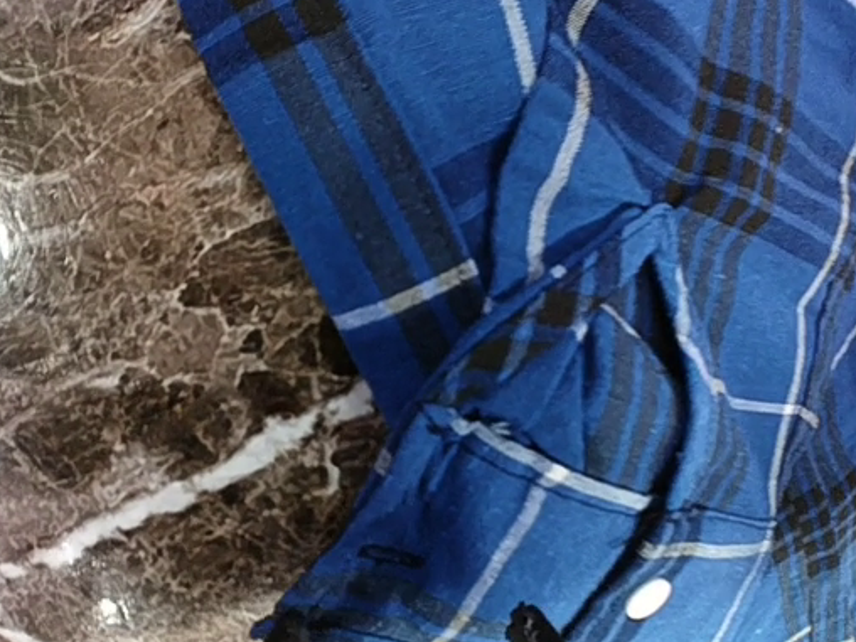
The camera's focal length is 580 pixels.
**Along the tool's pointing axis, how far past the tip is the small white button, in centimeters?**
2

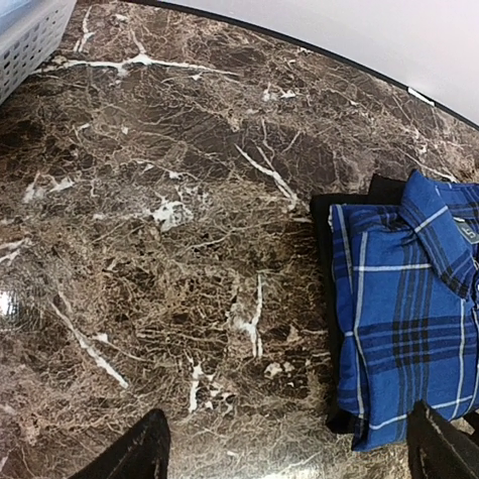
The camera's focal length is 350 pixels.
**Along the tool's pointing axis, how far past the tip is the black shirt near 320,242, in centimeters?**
24

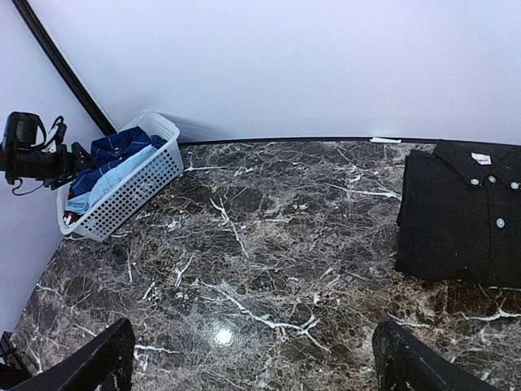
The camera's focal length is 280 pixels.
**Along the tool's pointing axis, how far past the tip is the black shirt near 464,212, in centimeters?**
19

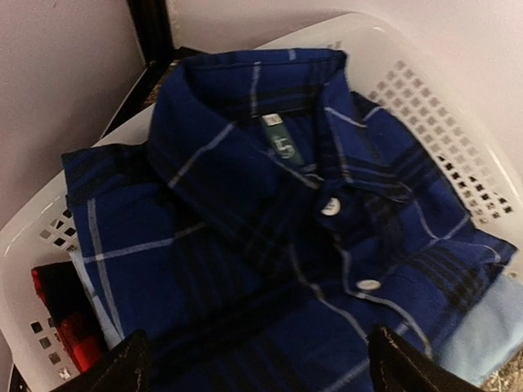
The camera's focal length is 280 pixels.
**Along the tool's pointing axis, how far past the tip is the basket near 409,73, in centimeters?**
15

